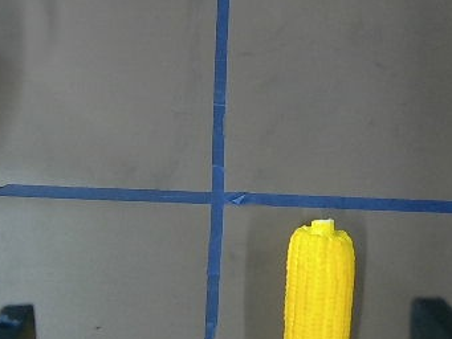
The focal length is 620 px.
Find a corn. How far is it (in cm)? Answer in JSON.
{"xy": [320, 265], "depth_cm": 45.4}
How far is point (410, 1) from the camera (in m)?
0.503
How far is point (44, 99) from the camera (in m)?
0.506
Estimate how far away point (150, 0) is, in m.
0.507
